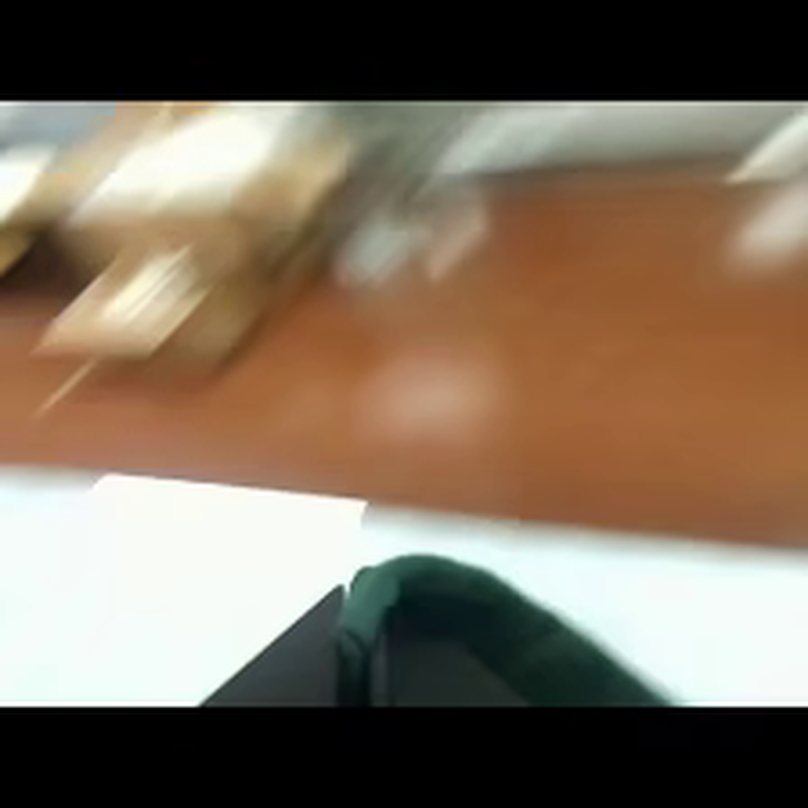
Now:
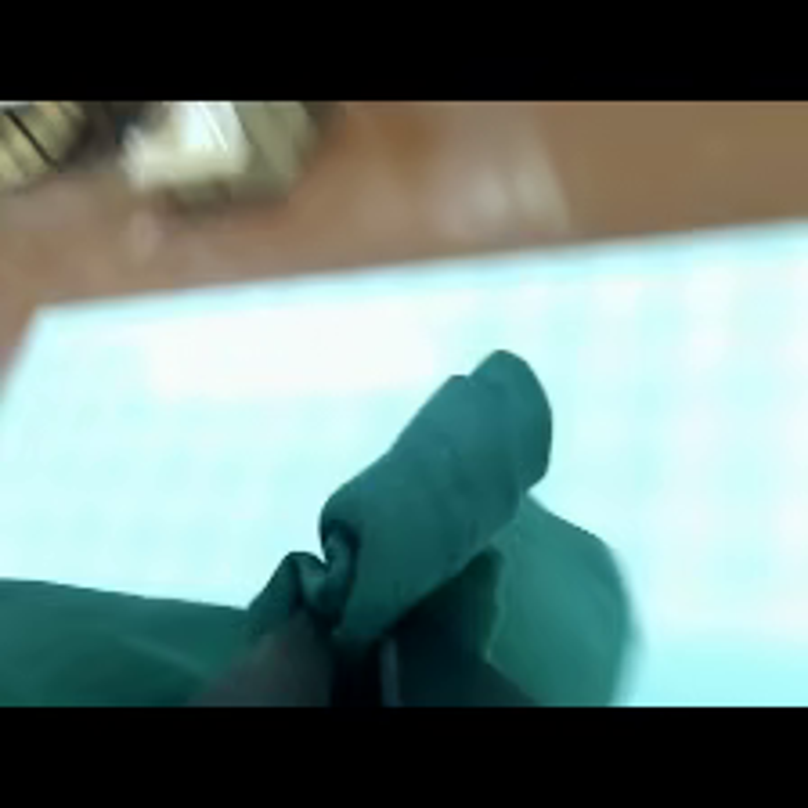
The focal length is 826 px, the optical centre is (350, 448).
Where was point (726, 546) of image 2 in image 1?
out of view
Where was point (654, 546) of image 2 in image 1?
out of view
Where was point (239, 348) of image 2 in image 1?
[174, 582]
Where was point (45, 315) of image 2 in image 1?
out of view
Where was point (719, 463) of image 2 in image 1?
out of view
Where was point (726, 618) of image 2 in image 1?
out of view
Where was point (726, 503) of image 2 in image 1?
out of view
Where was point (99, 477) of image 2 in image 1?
out of view
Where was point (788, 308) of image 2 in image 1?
out of view
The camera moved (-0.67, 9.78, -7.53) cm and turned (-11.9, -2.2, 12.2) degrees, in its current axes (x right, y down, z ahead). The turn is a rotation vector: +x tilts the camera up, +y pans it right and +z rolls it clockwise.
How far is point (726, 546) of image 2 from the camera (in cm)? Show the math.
Match in image 1: out of view, so can't triangulate
Estimated depth ≈ 56.3 cm
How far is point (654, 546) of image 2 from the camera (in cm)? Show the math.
Match in image 1: out of view, so can't triangulate
Estimated depth ≈ 58.3 cm
